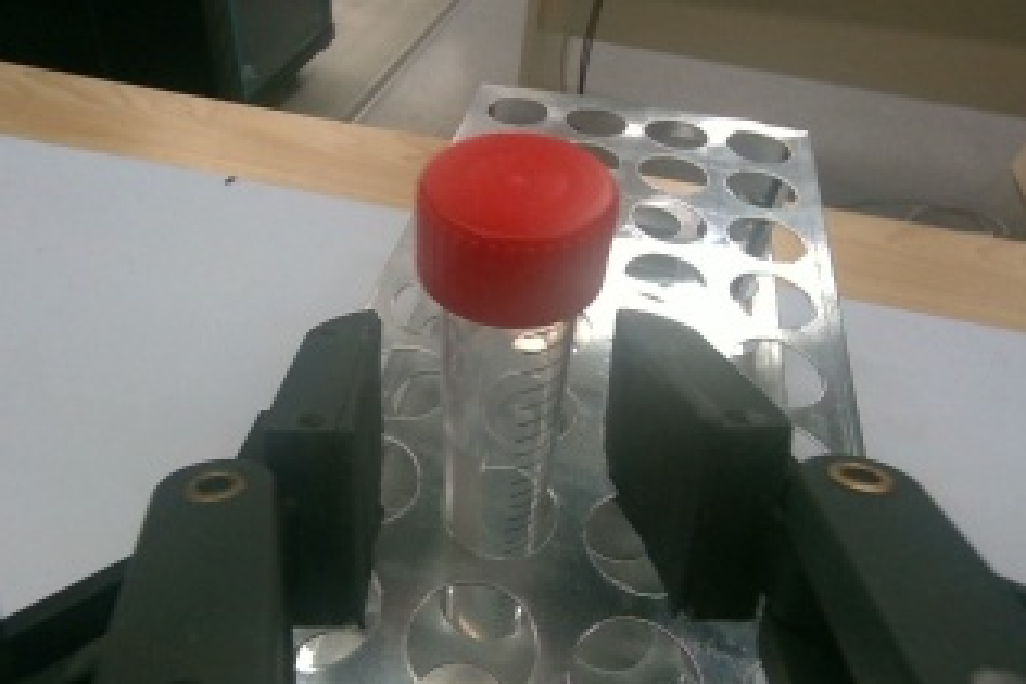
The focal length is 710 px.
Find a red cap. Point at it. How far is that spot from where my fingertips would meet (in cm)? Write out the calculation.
Where the fingertips would meet: pixel (501, 419), depth ≈ 11.2 cm
Red cap: pixel (516, 190), depth ≈ 7.1 cm
Ahead = object depth − fingertip depth = 7.1 − 11.2 = -4.1 cm
Right of the fingertips ≈ -0.2 cm
Down from the fingertips ≈ -2.5 cm
Straight-line distance = √(ahead² + right² + down²) = √((-4.1)² + (-0.2)² + (-2.5)²) = 4.8 cm
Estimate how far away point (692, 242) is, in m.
0.172
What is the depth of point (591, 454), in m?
0.127
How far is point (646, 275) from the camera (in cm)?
16.3
